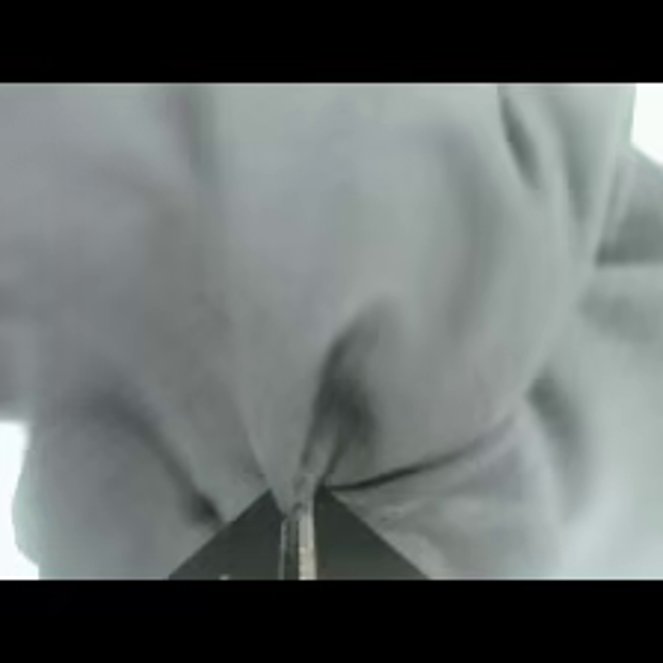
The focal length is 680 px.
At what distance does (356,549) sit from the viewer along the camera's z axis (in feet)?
0.475

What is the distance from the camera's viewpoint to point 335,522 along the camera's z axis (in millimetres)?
161

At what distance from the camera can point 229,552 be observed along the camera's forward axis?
14.3 cm

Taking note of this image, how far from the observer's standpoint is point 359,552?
143 mm
